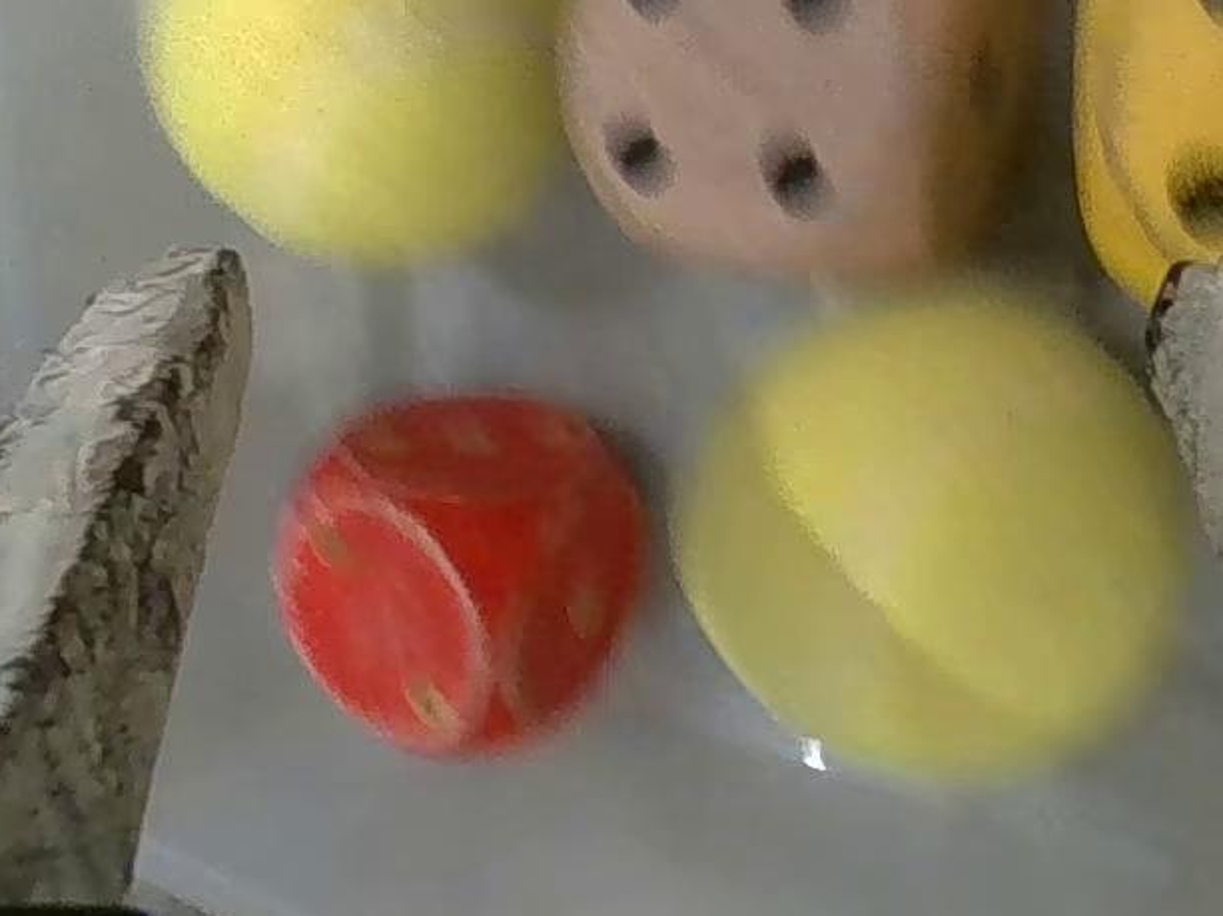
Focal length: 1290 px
Query: Would you mind estimating how wide the small red rounded die at (457, 573) is?
Result: 64 millimetres
